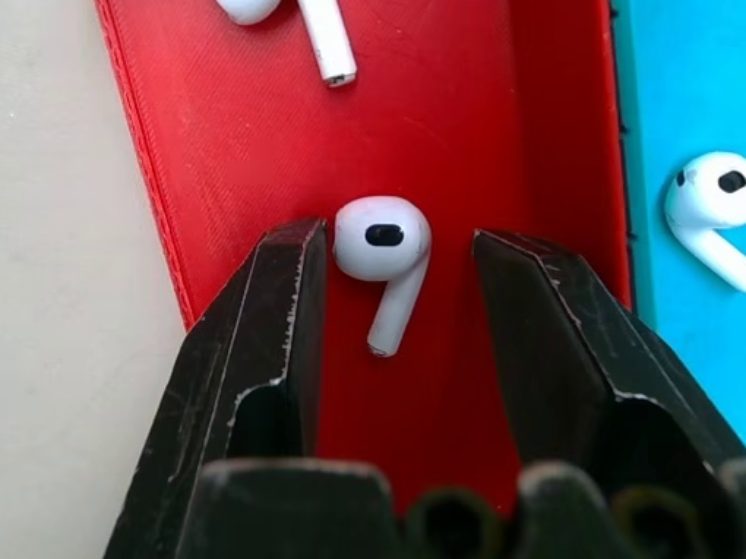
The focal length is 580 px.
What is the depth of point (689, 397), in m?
0.060
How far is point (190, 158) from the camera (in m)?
0.103
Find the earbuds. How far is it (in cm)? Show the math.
Location: (385, 249)
Edge pixels: (348, 276), (424, 276)
Span in the image = 424 - 348 = 76 px
True span ≈ 1.4 cm
Distance from the camera = focal length · true span / span in the image = 580 · 1.4 / 76 = 10.7 cm
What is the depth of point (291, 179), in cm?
10.5
